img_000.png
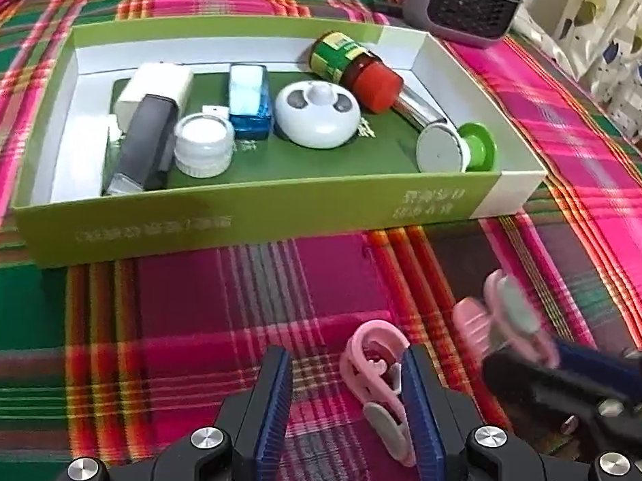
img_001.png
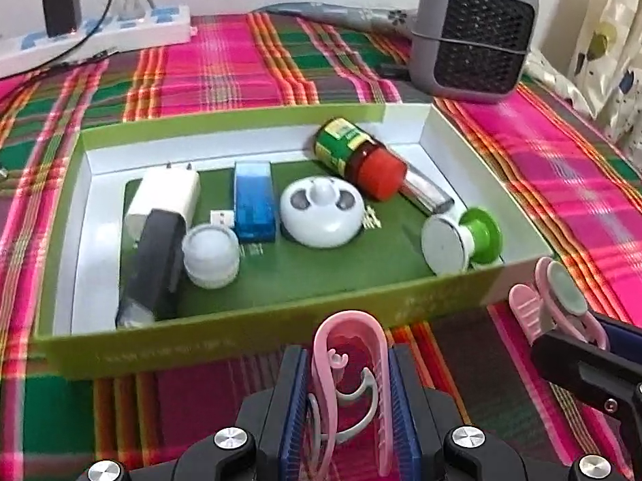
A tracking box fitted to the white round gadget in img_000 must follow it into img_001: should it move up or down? down
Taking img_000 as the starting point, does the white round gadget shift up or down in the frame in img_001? down
